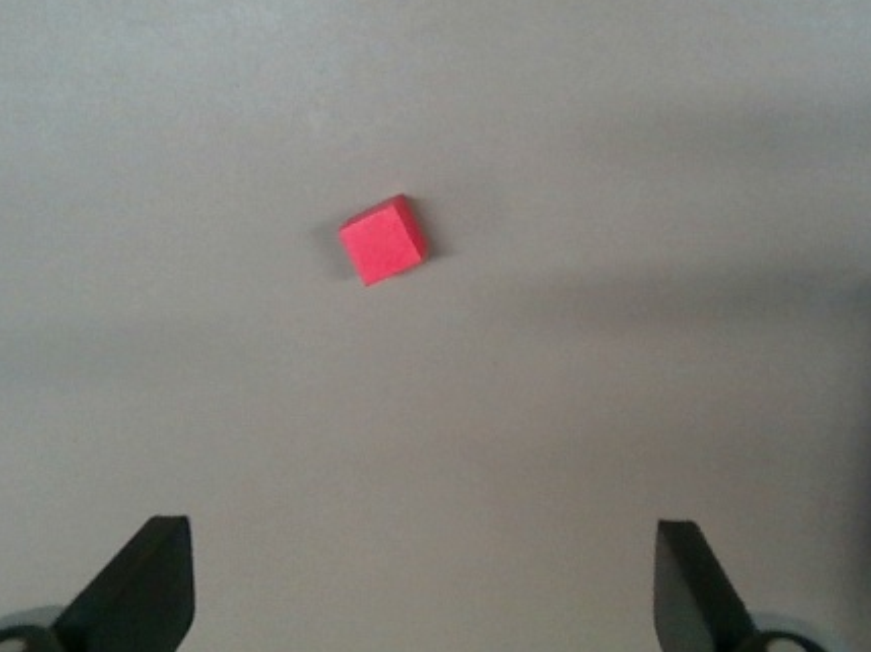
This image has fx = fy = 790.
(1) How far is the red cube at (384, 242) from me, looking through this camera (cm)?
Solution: 41.9 cm.
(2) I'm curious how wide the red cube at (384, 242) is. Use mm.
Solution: 39 mm.
